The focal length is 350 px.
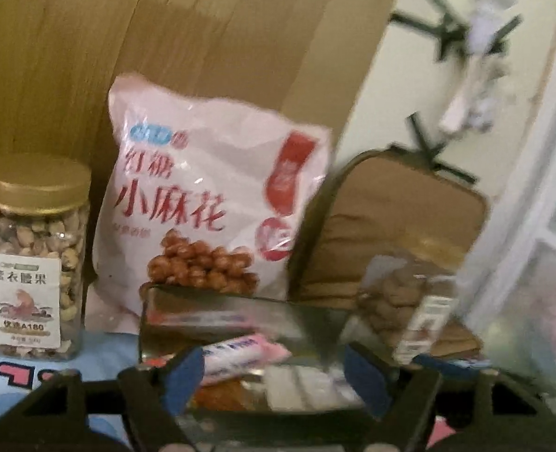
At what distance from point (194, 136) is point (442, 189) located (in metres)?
0.37

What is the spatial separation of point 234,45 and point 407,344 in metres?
0.36

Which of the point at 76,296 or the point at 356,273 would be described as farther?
the point at 356,273

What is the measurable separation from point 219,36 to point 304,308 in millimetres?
268

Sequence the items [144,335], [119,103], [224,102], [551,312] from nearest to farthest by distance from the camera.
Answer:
1. [144,335]
2. [119,103]
3. [224,102]
4. [551,312]

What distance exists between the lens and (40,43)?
22.4 cm

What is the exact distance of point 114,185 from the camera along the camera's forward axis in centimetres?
27.0

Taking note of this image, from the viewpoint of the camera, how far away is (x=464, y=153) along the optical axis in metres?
0.49

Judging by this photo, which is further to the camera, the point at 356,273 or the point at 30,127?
the point at 356,273

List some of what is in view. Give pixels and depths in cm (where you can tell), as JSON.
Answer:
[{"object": "pink snack bag", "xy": [210, 210], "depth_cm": 29.6}, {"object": "cashew jar", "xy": [33, 256], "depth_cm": 19.6}, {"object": "pink-and-white packet", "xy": [238, 352]}, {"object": "clear plastic box", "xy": [224, 307]}]

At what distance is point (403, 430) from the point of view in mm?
60

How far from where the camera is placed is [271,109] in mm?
350

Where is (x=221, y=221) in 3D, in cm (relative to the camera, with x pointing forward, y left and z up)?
(30.2, 4.9, 0.4)

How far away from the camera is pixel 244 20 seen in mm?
293

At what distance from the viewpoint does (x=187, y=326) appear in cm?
22.5

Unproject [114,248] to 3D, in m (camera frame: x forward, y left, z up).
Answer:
(0.278, 0.142, -0.017)

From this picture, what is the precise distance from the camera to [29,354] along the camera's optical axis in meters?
0.22

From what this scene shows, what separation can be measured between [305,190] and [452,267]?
18.0 cm
